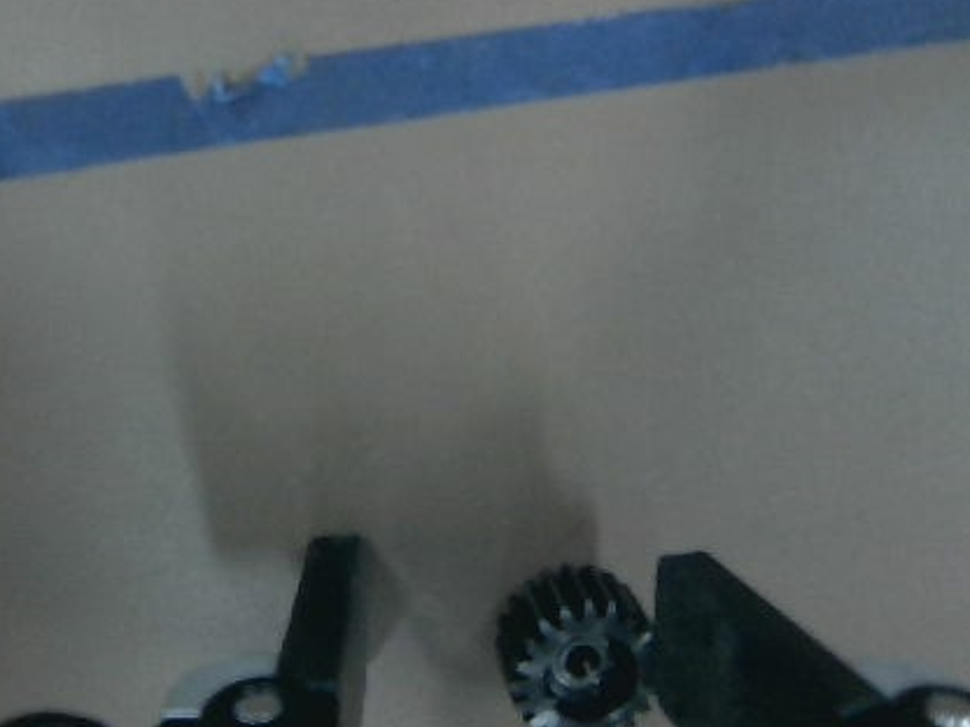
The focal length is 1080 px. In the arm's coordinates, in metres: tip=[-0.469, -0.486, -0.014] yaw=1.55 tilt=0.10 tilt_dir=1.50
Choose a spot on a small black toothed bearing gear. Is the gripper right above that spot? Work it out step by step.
Small black toothed bearing gear: at (574, 669)
Spot straight below the gripper: (512, 599)
Offset right in the image ≈ 0.006 m
Offset up in the image ≈ -0.005 m
Image right, in the arm's axes = (cos(yaw), sin(yaw)) = (cos(1.55), sin(1.55)) = (0.021, 1.000)
Image up, in the arm's axes = (-sin(yaw), cos(yaw)) = (-1.000, 0.021)
Move = offset right × image right + offset up × image up = 0.006 × (0.021, 1.000) + (-0.005) × (-1.000, 0.021) = (0.005, 0.006) m
Goal = tip + move = (-0.469, -0.486) + (0.005, 0.006) = (-0.464, -0.480) m
Length of the move = √(0.005² + 0.006²) = 0.008 m
Lined up (within 0.02 m)? 0.008 < 0.02, so yes
